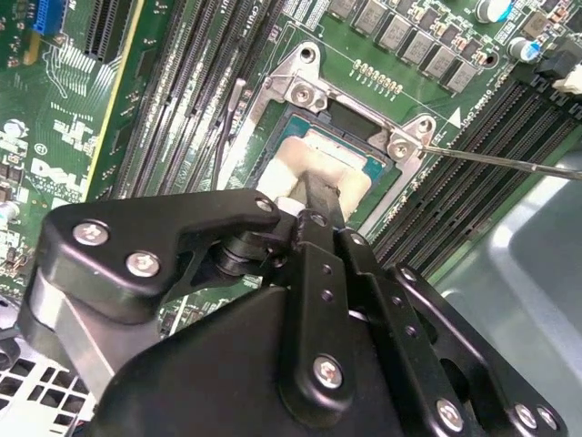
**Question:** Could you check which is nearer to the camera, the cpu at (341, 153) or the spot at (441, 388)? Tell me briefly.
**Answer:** Closer: the spot at (441, 388)

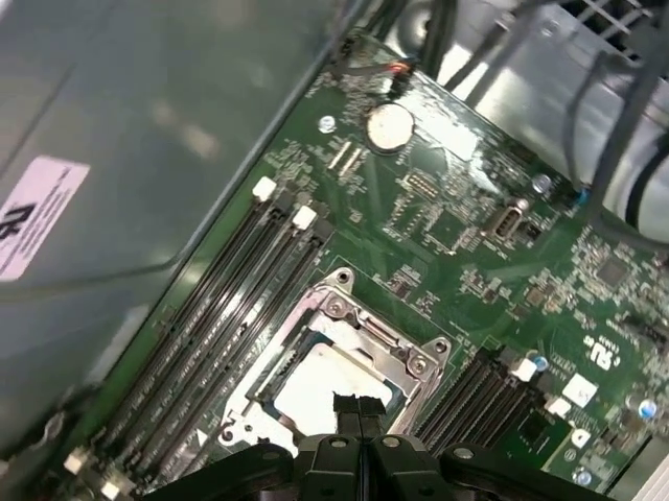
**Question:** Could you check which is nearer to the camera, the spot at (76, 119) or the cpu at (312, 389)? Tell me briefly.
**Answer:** Closer: the spot at (76, 119)

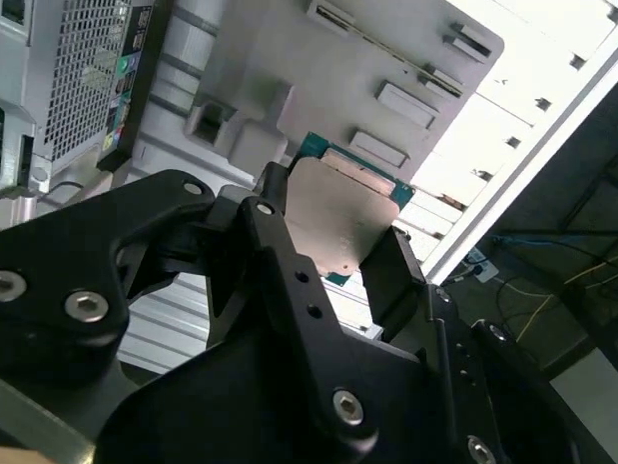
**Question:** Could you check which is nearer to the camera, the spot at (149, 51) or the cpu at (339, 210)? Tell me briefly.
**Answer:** Closer: the cpu at (339, 210)

